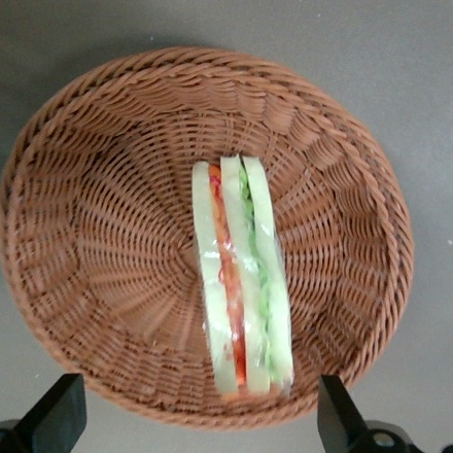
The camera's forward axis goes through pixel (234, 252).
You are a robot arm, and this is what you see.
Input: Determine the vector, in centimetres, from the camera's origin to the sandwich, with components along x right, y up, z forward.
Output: (0.4, -1.6, 23.7)
